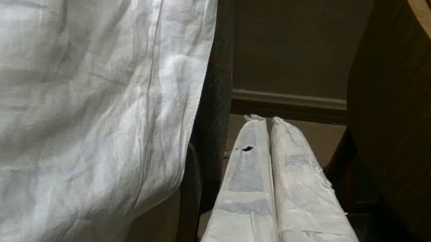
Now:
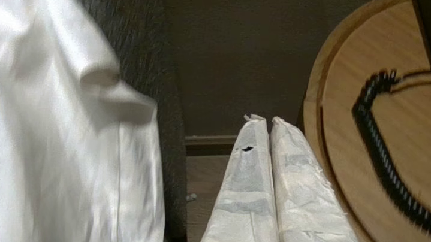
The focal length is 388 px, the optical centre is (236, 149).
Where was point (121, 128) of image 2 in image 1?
out of view
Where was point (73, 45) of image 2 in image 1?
out of view
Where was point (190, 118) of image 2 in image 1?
[240, 66]
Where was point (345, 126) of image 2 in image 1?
out of view
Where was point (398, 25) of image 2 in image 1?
out of view
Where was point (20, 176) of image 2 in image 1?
out of view
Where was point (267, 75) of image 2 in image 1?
[330, 17]
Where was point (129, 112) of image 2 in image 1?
out of view
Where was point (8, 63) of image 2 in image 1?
out of view
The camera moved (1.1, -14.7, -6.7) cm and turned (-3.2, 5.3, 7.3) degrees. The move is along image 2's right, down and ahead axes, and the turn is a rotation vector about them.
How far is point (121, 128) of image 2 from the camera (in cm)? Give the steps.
Match in image 1: out of view, so can't triangulate
Depth ≈ 29.2 cm
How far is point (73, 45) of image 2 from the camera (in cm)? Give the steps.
Match in image 1: out of view, so can't triangulate
Depth ≈ 24.2 cm
